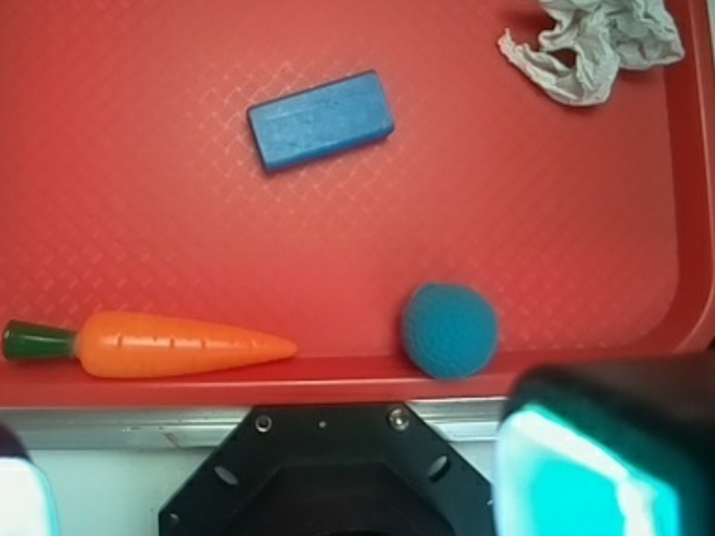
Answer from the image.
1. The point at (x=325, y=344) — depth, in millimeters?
283 mm
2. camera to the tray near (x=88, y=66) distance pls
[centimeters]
26.8 cm
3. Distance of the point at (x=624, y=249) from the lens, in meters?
0.304 m
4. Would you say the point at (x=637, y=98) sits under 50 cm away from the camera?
Yes
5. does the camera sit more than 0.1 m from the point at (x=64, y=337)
Yes
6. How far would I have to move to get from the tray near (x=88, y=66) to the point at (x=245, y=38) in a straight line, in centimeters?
7.4 cm
